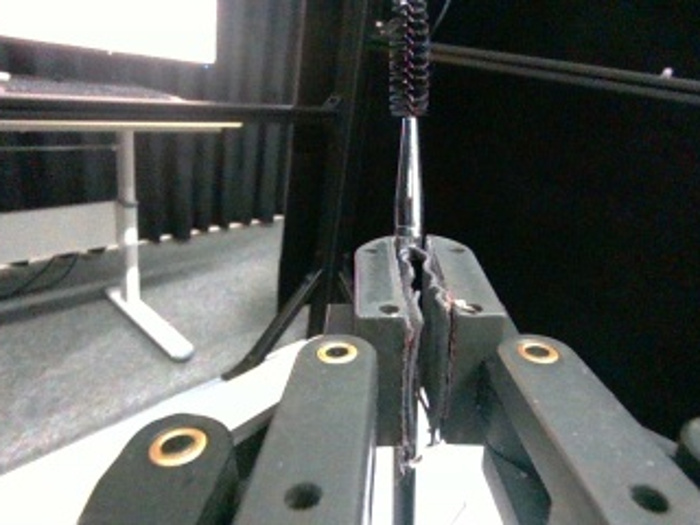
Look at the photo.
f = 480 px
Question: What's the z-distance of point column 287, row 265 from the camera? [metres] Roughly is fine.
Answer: 1.48 m.

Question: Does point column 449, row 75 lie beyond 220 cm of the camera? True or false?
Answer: False.

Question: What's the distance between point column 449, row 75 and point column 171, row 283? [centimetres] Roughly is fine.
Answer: 133 cm.

